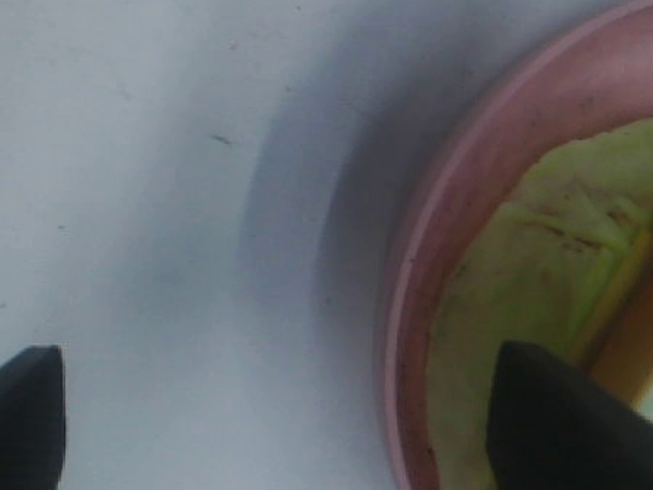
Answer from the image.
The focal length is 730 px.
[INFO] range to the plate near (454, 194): 21 centimeters
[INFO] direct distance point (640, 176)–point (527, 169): 3 centimeters
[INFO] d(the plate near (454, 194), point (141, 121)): 9 centimeters
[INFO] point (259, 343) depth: 22 centimeters
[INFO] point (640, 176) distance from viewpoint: 22 centimeters
